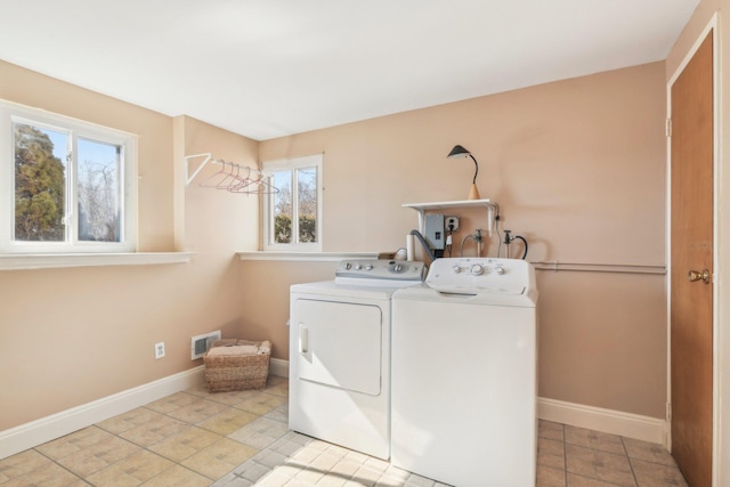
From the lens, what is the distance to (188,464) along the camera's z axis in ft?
6.12

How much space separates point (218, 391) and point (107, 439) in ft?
2.54

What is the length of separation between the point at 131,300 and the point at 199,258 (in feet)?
1.99

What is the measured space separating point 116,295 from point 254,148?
181 cm

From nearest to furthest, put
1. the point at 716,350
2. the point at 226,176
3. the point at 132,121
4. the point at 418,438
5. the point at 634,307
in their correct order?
the point at 716,350 → the point at 418,438 → the point at 634,307 → the point at 132,121 → the point at 226,176

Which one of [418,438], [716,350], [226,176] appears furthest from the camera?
[226,176]

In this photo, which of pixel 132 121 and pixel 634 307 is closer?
pixel 634 307

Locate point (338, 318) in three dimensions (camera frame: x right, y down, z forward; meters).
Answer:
(-0.15, 0.44, 2.04)

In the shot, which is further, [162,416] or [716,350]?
[162,416]

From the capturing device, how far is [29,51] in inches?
74.9

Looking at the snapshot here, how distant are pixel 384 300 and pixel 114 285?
191 cm

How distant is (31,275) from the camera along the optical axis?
2045mm

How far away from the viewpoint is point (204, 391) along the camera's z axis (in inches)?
110

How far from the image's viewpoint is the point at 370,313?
6.37ft

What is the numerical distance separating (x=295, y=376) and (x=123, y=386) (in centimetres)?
130

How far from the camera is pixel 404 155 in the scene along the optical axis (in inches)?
111

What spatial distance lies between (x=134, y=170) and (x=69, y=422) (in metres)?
1.72

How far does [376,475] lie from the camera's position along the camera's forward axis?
1.79 metres

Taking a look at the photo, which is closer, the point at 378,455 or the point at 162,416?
the point at 378,455

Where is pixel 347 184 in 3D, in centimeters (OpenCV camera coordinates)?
(-15, -51, 305)

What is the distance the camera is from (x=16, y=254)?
1924mm

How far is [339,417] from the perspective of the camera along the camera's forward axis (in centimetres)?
203

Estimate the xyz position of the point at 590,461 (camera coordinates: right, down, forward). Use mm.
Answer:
(1208, 1168, 1889)
